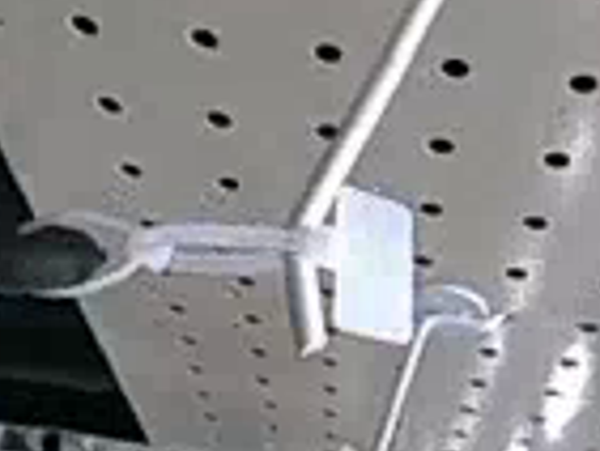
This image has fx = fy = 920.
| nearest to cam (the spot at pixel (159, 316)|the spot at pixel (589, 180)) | the spot at pixel (589, 180) |
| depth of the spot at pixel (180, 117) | 245 millimetres |
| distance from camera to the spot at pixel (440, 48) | 207 millimetres |
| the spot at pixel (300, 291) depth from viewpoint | 114 millimetres |
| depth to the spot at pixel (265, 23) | 210 millimetres |
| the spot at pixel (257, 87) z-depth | 230 millimetres |
